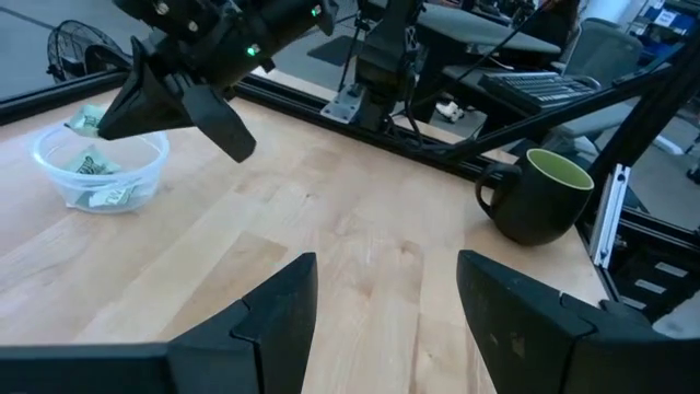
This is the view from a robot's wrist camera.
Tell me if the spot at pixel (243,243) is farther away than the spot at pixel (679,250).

No

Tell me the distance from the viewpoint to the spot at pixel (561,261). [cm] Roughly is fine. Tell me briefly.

Maybe 45 centimetres.

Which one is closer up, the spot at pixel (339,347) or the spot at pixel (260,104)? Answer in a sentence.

It looks like the spot at pixel (339,347) is nearer.

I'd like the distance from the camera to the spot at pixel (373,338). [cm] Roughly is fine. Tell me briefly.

30 centimetres, roughly.

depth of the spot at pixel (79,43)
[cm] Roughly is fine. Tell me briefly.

About 142 centimetres.

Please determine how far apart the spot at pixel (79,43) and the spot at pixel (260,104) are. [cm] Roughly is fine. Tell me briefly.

roughly 136 centimetres

